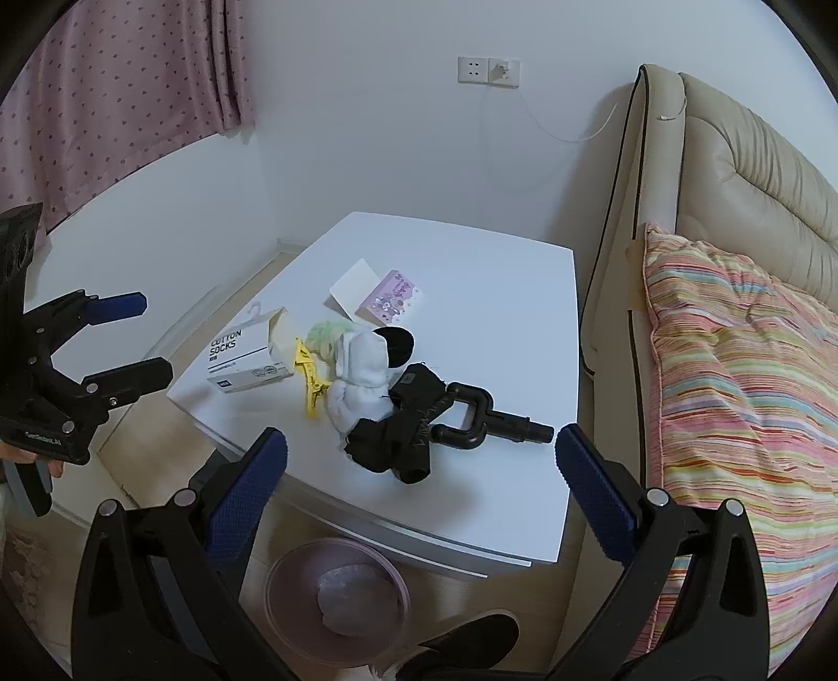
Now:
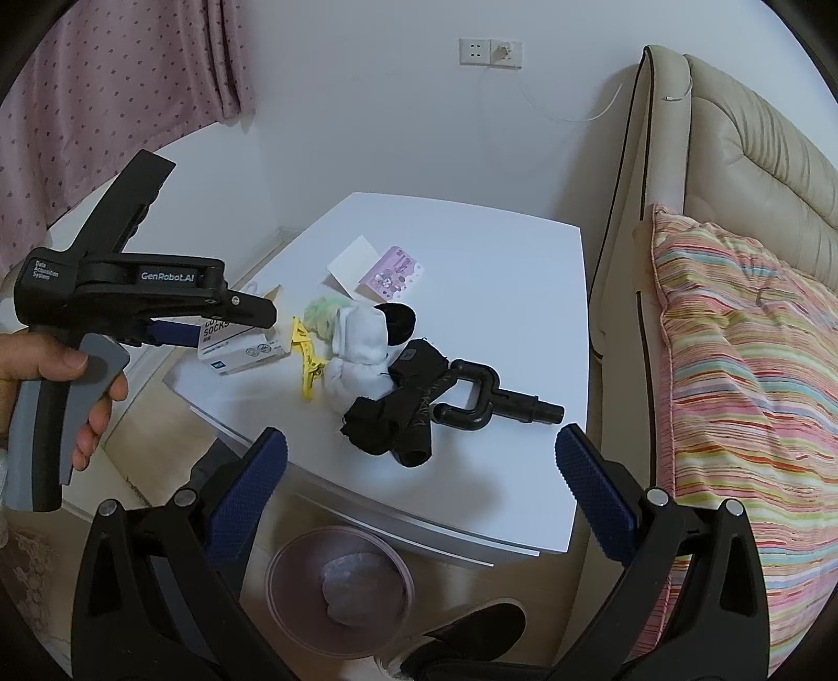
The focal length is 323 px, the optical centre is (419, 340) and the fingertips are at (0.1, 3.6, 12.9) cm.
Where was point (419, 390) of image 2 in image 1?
[419, 412]
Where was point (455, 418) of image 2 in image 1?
[452, 438]
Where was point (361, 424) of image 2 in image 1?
[364, 443]
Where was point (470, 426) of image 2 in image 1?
[466, 445]
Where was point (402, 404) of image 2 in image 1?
[403, 425]
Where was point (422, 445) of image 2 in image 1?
[422, 464]
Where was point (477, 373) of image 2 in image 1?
[473, 395]
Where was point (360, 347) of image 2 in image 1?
[363, 371]
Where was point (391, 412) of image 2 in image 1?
[393, 433]
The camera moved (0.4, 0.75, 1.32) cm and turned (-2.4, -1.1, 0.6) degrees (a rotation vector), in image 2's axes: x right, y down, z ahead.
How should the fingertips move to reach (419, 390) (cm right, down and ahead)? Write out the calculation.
In image 1: (419, 412)
Lens distortion: small
With the camera's turn undone = (419, 412) rotated by (2.4, 1.1, -0.6) degrees = (426, 398)
Parallax in y = 398 - 390 = 8 px, too small to triangulate
Depth ≈ 18.4 cm
Right of the camera = (x - centre x) · depth / focal length = (419 - 419) · 18.4 / 323 = 0.0 cm
Down from the camera = (y - centre y) · depth / focal length = (390 - 340) · 18.4 / 323 = 2.8 cm
Offset = (right, down, depth) - fingertips = (0.0, 2.8, 18.4) - (0.1, 3.6, 12.9) = (-0.1, -0.8, 5.5) cm
Between the fingers? no
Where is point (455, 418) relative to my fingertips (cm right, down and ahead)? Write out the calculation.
In image 1: (452, 438)
Lens distortion: small
With the camera's turn undone = (452, 438) rotated by (2.4, 1.1, -0.6) degrees = (459, 423)
Parallax in y = 423 - 418 = 5 px, too small to triangulate
Depth ≈ 19.5 cm
Right of the camera ≈ 2.3 cm
Down from the camera ≈ 4.9 cm
Offset = (right, down, depth) - fingertips = (2.3, 4.9, 19.5) - (0.1, 3.6, 12.9) = (2.2, 1.3, 6.6) cm
Between the fingers? no
